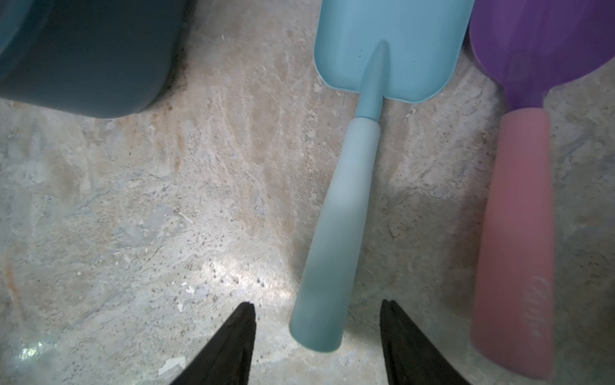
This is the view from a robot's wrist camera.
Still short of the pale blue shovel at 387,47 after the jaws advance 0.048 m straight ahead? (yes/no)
yes

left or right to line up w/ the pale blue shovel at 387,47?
right

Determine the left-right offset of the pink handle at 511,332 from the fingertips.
0.076 m right

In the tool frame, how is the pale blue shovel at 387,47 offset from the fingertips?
0.038 m right, then 0.100 m up, then 0.070 m forward

